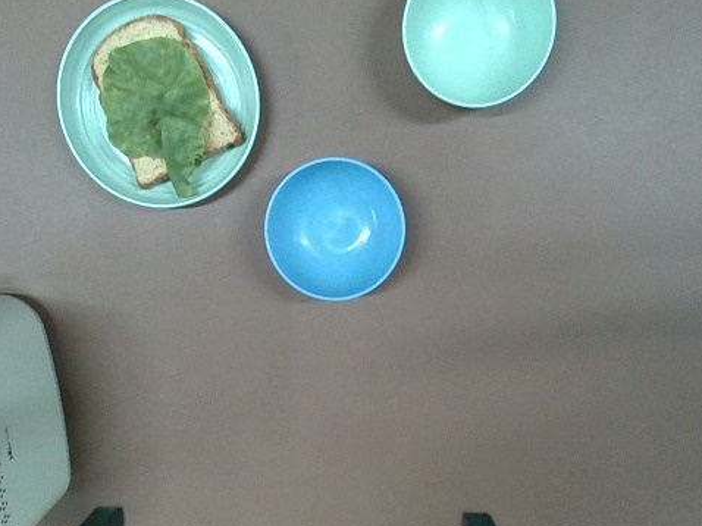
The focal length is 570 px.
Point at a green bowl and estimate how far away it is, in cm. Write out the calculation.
Location: (479, 27)
Endpoints: (403, 38), (554, 38)
Size in pixels = 554 - 403 = 151 px
Actual size ~ 13.4 cm
Distance from the camera = focal length * actual size / size in pixels = 570 * 13.4 / 151 = 50.6 cm
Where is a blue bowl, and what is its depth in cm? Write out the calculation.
Location: (335, 222)
Endpoints: (334, 157), (334, 300)
Size in pixels = 300 - 157 = 143 px
Actual size ~ 13.7 cm
Distance from the camera = focal length * actual size / size in pixels = 570 * 13.7 / 143 = 54.6 cm
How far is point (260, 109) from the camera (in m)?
0.573
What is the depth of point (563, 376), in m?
0.624
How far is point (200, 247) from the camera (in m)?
0.606
